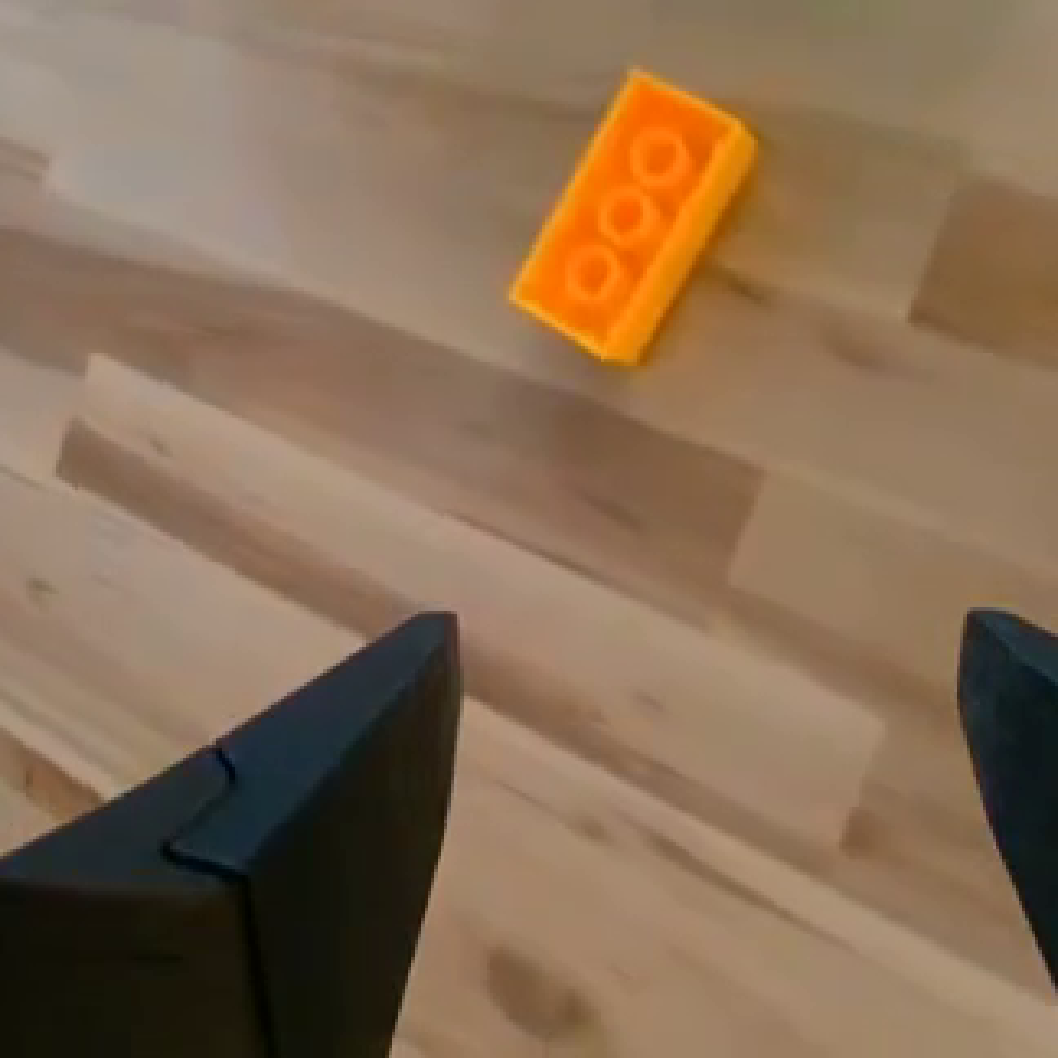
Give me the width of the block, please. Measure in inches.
1.5 inches
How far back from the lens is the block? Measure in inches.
10.3 inches
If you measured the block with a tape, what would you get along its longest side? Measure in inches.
2.6 inches
